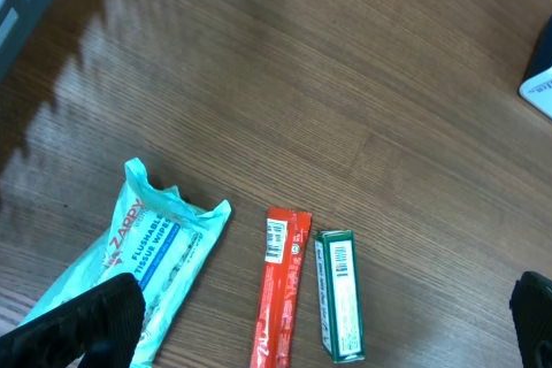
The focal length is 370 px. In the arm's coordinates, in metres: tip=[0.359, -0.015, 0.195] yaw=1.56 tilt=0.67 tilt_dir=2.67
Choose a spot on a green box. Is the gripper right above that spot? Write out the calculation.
Green box: at (343, 332)
Spot straight below the gripper: (239, 237)
Error right in the picture ≈ 0.074 m
Error up in the picture ≈ -0.068 m
Picture right, in the arm's axes = (cos(yaw), sin(yaw)) = (cos(1.56), sin(1.56)) = (0.011, 1.000)
Picture up, in the arm's axes = (-sin(yaw), cos(yaw)) = (-1.000, 0.011)
Move = error right × picture right + error up × picture up = 0.074 × (0.011, 1.000) + (-0.068) × (-1.000, 0.011) = (0.069, 0.073) m
New position = tip + move = (0.359, -0.015) + (0.069, 0.073) = (0.428, 0.058) m
Length of the move = √(0.069² + 0.073²) = 0.100 m
Lined up (within 0.02 m)? 0.100 ≥ 0.02, so no
